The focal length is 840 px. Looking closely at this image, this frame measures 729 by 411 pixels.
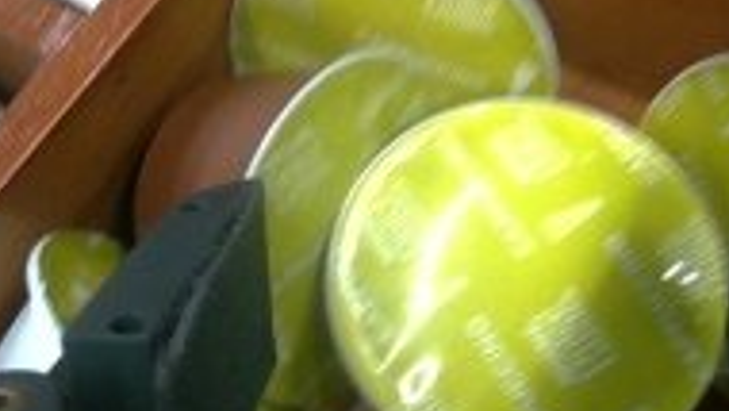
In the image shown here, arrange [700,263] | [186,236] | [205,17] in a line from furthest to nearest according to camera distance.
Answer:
[205,17] → [700,263] → [186,236]

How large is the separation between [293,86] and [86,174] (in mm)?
32

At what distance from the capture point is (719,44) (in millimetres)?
133

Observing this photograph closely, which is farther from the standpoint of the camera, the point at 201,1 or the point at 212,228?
the point at 201,1

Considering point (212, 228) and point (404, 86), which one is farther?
point (404, 86)

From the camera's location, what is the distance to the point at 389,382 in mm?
104

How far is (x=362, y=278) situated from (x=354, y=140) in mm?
20

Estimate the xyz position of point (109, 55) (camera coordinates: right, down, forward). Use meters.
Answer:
(-0.034, -0.020, 0.115)

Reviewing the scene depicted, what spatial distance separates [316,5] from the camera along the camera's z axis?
0.128m

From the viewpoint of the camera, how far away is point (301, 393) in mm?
118

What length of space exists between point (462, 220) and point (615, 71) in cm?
5.8

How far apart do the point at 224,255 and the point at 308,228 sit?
0.030m

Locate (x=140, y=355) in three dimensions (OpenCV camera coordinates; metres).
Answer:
(-0.018, 0.012, 0.070)

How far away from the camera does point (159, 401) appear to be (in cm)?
7.1

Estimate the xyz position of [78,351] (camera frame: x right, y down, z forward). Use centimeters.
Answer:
(-2.4, 1.2, 7.2)

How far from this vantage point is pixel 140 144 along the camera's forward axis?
12.7 cm

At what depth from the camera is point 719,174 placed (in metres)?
0.122

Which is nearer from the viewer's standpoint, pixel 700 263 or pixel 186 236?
pixel 186 236

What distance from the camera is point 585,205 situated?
0.365 feet

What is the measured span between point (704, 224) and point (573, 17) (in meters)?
0.051

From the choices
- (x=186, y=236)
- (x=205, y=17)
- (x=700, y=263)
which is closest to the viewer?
(x=186, y=236)

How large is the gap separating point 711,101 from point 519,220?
37 millimetres

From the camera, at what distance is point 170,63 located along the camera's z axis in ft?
0.414
